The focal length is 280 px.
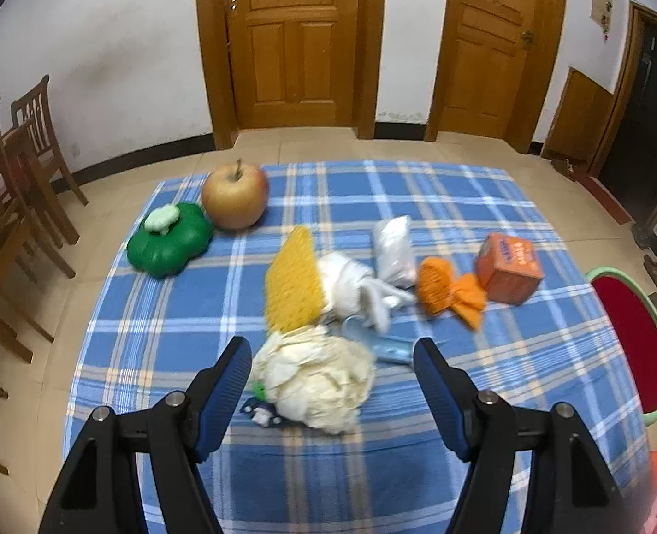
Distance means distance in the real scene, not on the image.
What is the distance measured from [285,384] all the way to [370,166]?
0.314 metres

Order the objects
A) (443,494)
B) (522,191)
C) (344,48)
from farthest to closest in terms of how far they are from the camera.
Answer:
(344,48) → (522,191) → (443,494)

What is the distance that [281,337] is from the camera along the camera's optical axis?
143 mm

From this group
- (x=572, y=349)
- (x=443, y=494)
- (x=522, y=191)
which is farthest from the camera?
(x=522, y=191)

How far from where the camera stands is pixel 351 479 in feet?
0.449

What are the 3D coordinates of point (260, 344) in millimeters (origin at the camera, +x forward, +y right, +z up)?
(200, -51, -57)

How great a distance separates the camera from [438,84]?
54.63 inches

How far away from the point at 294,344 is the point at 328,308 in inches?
2.13

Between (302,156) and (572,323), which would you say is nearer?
(572,323)

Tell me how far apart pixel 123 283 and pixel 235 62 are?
1791 millimetres

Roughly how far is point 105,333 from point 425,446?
10.91 inches

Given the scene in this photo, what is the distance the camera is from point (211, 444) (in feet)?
0.218

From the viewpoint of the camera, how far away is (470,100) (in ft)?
5.369

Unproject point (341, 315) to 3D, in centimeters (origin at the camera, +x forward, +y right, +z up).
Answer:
(19.1, 0.9, -3.3)

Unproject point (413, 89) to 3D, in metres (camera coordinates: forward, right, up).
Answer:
(1.407, 0.505, 1.066)

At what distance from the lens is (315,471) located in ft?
0.462

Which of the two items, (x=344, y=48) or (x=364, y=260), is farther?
(x=344, y=48)

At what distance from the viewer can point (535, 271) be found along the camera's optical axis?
19.0 cm

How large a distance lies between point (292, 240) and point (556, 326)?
10.02 inches

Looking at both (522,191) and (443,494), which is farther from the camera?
(522,191)

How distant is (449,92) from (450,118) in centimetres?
21.8

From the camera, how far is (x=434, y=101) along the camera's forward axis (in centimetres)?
147.4

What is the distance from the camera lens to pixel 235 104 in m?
1.614
